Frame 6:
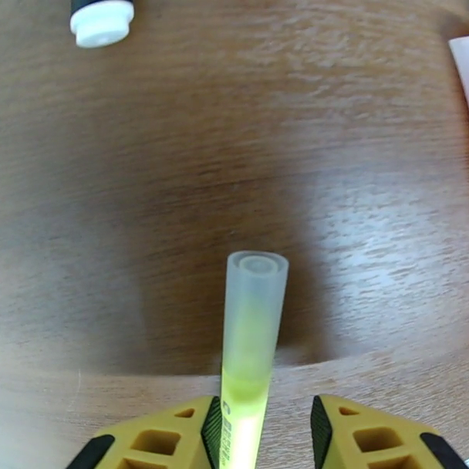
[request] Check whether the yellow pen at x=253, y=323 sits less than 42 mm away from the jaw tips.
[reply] Yes.
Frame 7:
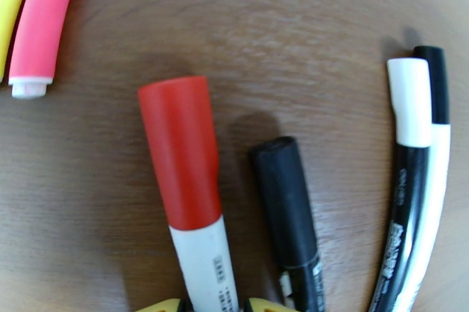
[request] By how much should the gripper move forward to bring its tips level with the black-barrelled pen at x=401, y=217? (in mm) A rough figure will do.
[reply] 7 mm.
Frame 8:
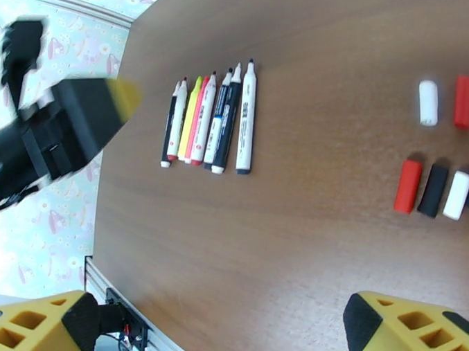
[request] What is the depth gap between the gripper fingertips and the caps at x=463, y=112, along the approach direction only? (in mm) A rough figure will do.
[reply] 96 mm.
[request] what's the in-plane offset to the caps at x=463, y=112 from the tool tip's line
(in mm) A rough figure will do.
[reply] 168 mm to the right / 46 mm up.
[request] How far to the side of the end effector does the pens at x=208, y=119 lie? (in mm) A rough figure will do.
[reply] 29 mm to the left.
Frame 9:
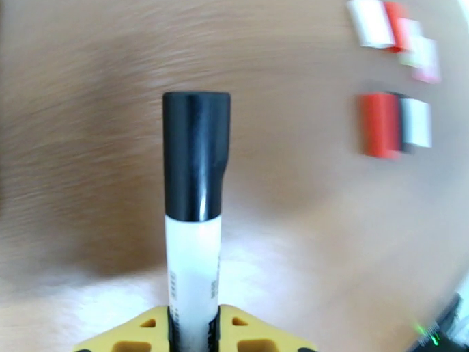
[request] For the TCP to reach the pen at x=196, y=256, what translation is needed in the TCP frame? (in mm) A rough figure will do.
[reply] 3 mm to the left / 34 mm up / 6 mm back.
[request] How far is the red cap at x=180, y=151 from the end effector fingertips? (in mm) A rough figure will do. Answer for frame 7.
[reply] 63 mm.
